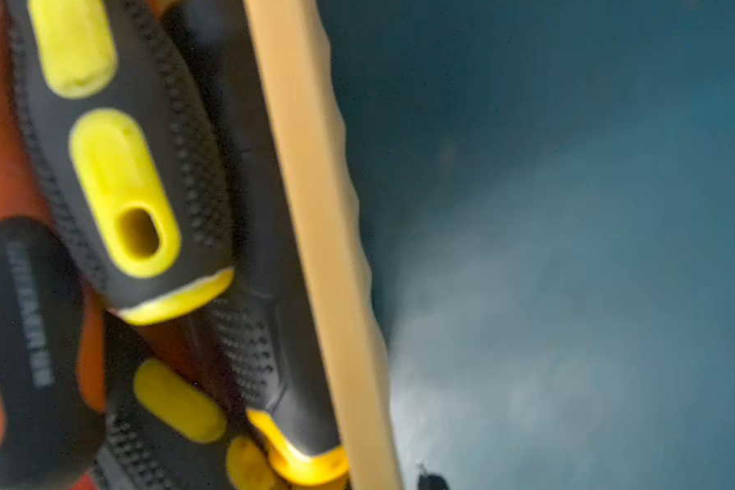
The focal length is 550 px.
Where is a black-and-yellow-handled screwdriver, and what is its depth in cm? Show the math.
Location: (114, 122)
Edges: (13, 61), (149, 8)
Size in the image = sqrt((149 - 13)**2 + (61 - 8)**2) = 146 px
Actual size ~ 2.0 cm
Distance from the camera = focal length * actual size / size in the image = 550 * 2.0 / 146 = 7.5 cm
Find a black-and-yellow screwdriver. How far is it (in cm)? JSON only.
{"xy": [262, 322], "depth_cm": 9.4}
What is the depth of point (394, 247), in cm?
13.3
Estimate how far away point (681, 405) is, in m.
0.138
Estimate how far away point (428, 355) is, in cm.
13.9
